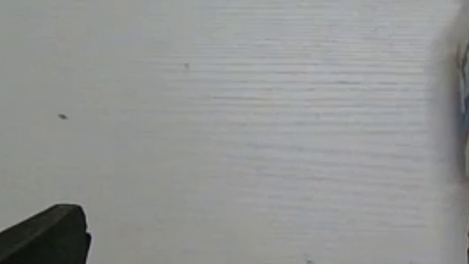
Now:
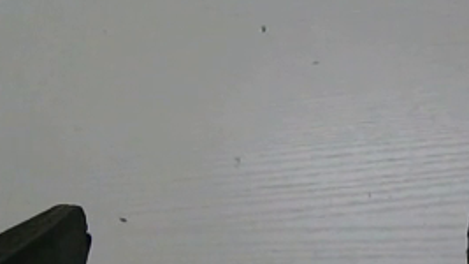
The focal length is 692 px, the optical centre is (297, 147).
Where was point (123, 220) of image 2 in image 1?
[64, 118]
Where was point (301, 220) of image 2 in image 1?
[248, 135]
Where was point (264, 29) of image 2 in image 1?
out of view
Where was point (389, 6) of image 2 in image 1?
out of view
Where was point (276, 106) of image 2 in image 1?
[233, 14]
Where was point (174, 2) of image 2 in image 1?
out of view
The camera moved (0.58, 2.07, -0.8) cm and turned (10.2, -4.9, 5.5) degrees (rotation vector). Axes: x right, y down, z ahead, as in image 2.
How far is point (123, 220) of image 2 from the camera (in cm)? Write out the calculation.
Match in image 1: (64, 118)
Lens distortion: small
With the camera's turn undone = (64, 118) rotated by (-10.2, 4.9, -5.5) degrees = (130, 260)
Parallax in y = 260 − 220 = 40 px
Pixels from centre = 260 − 147 = 113 px
Depth = (focal length × move down − pixels from centre × move ahead) / parallax = (692 × 2.07 − 113 × (-0.8)) / 40 = (1432.44 − (-90.4)) / 40 = 1522.84 / 40 = 38.1 cm
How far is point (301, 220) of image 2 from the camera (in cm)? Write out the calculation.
Match in image 1: (248, 135)
Lens distortion: small
With the camera's turn undone = (248, 135) rotated by (-10.2, 4.9, -5.5) degrees = (312, 261)
Parallax in y = 261 − 220 = 41 px
Pixels from centre = 261 − 147 = 114 px
Depth = (focal length × move down − pixels from centre × move ahead) / parallax = (692 × 2.07 − 114 × (-0.8)) / 41 = (1432.44 − (-91.2)) / 41 = 1523.64 / 41 = 37.2 cm
